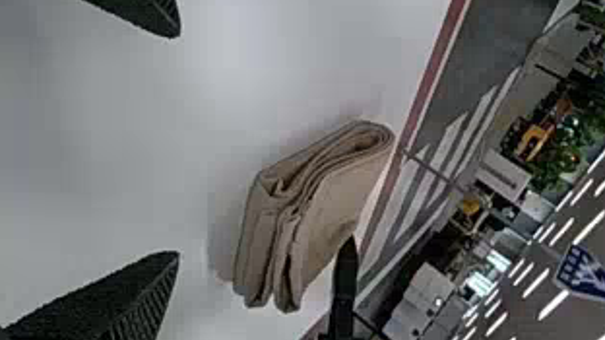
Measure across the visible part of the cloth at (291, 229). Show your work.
Actual size ≈ 21.1 cm
Endpoints: (256, 305), (339, 129)
Size in pixels = √((339 − 256)² + (305 − 129)²) = 195 px
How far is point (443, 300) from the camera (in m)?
7.218
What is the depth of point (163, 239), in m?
0.323
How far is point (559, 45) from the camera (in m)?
7.458
